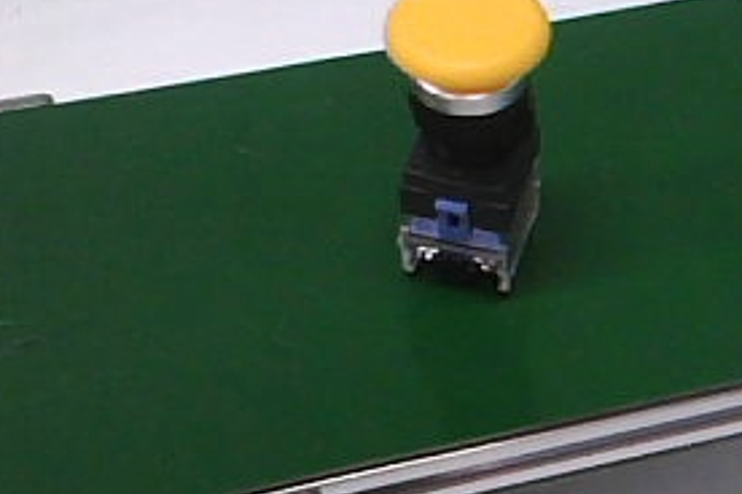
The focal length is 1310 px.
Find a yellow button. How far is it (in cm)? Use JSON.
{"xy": [469, 33], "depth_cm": 28.5}
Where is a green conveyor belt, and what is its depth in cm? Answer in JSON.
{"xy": [84, 315], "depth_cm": 34.2}
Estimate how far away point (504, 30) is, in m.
0.286
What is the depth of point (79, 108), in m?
0.390
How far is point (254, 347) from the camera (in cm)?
33.6
